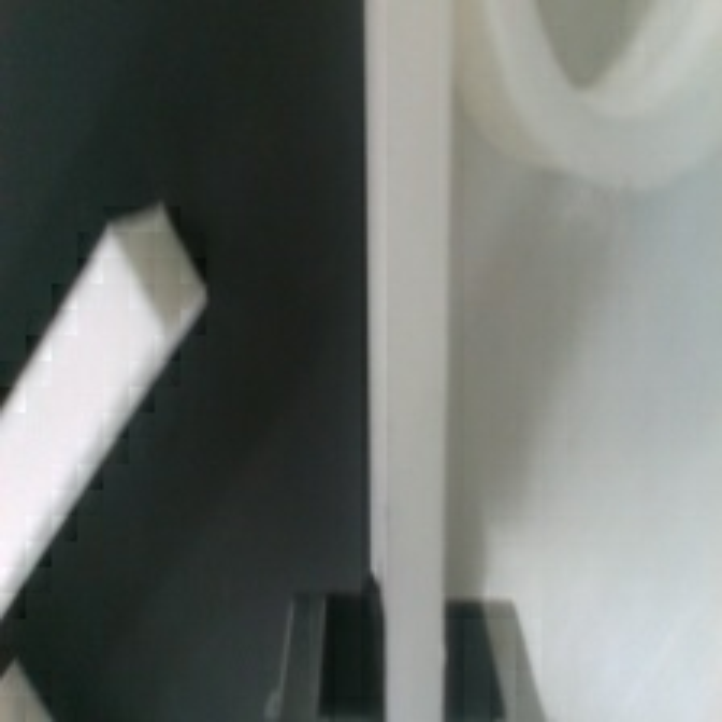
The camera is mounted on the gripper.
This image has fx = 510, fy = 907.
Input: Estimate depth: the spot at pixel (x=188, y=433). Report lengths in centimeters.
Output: 17 cm.
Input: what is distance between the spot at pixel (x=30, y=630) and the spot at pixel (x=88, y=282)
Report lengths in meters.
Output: 0.10 m.
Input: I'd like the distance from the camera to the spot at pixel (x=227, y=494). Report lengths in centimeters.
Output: 17 cm.
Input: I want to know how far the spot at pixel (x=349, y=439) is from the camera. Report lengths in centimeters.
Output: 17 cm.
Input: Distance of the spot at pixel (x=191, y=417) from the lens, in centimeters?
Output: 17 cm.
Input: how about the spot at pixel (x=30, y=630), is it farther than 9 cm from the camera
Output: Yes.
